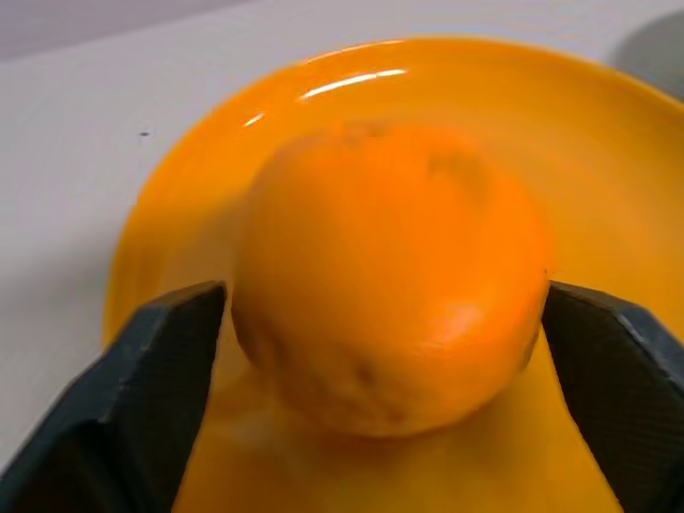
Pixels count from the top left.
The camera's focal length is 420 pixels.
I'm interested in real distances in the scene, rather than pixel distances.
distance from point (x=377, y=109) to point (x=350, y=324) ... 0.134 m
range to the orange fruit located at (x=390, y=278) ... 0.072 m
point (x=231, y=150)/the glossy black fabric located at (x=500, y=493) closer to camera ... glossy black fabric not found
